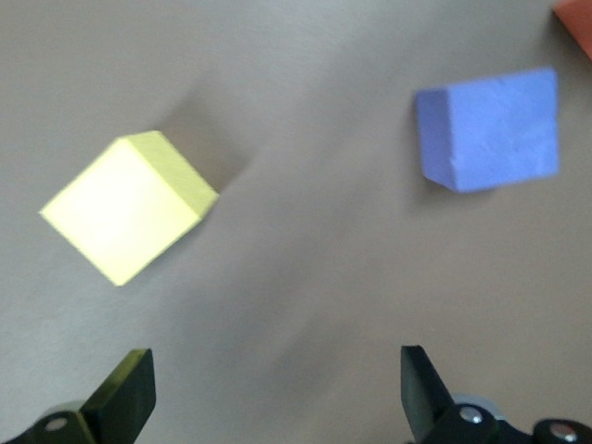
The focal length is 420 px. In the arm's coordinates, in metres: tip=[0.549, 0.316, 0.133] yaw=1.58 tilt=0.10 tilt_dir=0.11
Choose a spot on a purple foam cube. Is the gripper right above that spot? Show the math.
Purple foam cube: at (490, 130)
Spot straight below the gripper: (286, 240)
Offset right in the picture ≈ 0.115 m
Offset up in the picture ≈ 0.079 m
Picture right, in the arm's axes = (cos(yaw), sin(yaw)) = (cos(1.58), sin(1.58)) = (-0.009, 1.000)
Picture up, in the arm's axes = (-sin(yaw), cos(yaw)) = (-1.000, -0.009)
Move = offset right × picture right + offset up × picture up = 0.115 × (-0.009, 1.000) + 0.079 × (-1.000, -0.009) = (-0.080, 0.114) m
New position = tip + move = (0.549, 0.316) + (-0.080, 0.114) = (0.469, 0.430) m
Distance to move = √((-0.080)² + 0.114²) = 0.139 m
Lined up (within 0.02 m)? 0.139 ≥ 0.02, so no
